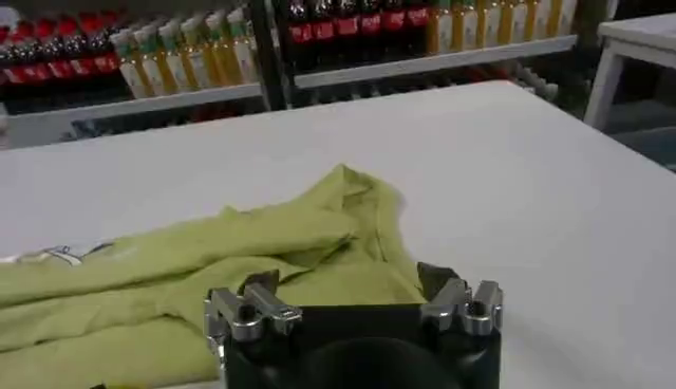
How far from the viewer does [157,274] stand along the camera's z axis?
0.31 metres

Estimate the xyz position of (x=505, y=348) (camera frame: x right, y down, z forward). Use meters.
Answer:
(0.106, 0.096, 0.226)

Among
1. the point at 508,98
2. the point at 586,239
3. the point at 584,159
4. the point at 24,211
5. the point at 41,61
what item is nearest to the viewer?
the point at 586,239

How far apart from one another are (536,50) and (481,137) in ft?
2.74

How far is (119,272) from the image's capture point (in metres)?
0.32

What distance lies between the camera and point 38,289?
0.31 meters

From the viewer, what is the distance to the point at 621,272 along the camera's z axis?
26.5 cm

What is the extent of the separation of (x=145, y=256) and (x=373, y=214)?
228 millimetres

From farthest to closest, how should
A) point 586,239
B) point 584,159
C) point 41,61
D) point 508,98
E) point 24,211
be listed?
point 41,61 > point 508,98 > point 24,211 > point 584,159 > point 586,239

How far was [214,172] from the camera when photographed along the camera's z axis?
48.4 cm

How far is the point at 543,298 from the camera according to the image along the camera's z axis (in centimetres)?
25.4

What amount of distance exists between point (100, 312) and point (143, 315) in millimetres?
37

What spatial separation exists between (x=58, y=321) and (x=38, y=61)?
3.870 feet

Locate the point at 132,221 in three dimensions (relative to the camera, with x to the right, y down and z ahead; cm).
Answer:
(-24.5, 2.3, 40.5)

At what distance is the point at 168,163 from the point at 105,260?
8.82 inches

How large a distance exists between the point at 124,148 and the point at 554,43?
3.979 ft

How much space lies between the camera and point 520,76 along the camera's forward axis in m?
1.27

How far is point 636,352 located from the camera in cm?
21.4

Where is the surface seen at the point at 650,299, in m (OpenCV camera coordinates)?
(0.216, 0.069, 0.242)

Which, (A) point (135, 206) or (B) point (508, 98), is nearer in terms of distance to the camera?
(A) point (135, 206)

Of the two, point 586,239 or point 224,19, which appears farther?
point 224,19

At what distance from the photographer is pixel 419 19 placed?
1051 mm

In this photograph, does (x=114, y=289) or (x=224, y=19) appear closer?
(x=114, y=289)
